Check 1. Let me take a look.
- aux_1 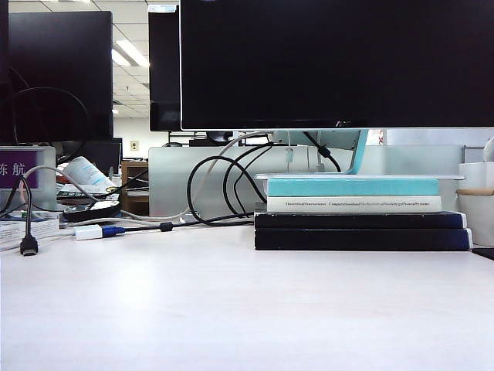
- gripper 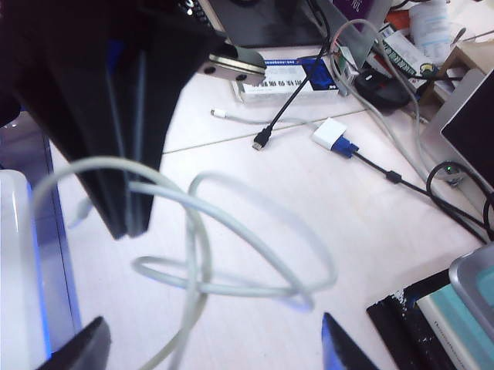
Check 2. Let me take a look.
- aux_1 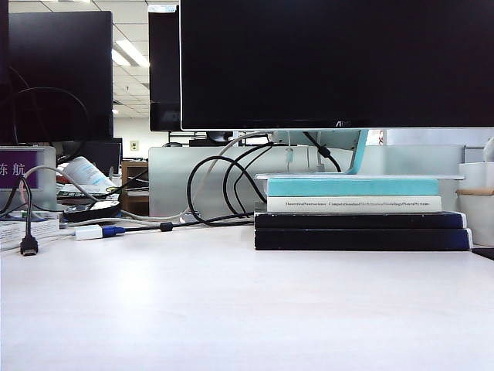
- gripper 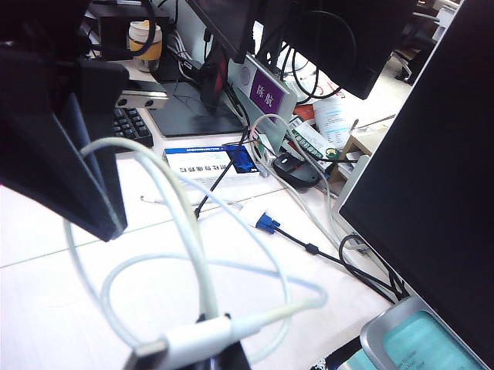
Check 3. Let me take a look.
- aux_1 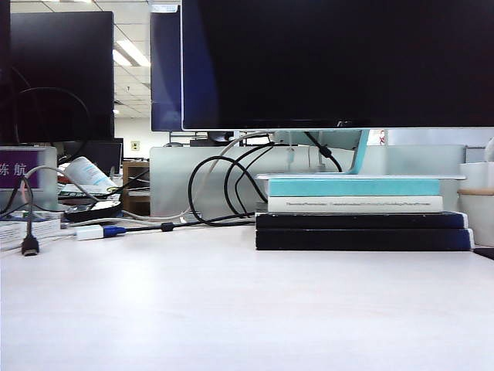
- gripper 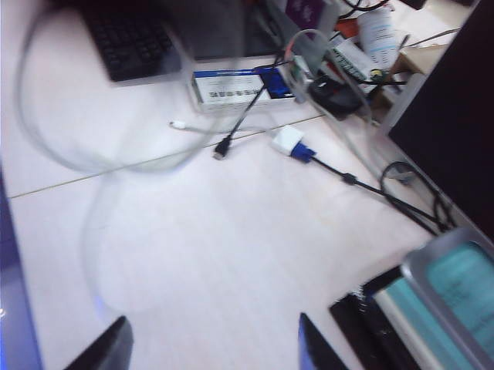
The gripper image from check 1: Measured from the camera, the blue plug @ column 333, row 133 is 61.3 cm away.
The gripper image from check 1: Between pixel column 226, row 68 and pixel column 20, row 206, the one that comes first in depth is pixel column 226, row 68.
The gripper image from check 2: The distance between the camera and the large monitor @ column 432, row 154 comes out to 34.6 cm.
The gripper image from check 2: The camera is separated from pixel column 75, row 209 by 14.6 cm.
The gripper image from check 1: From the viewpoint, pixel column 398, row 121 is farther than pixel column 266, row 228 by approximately 17.7 cm.
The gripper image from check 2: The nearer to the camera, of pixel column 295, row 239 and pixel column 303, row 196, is pixel column 295, row 239.
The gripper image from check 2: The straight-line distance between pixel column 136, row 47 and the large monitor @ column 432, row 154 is 88.5 cm.
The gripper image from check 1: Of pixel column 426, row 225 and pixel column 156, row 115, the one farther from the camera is pixel column 426, row 225.
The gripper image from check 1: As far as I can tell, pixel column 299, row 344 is 41.6 cm from the camera.
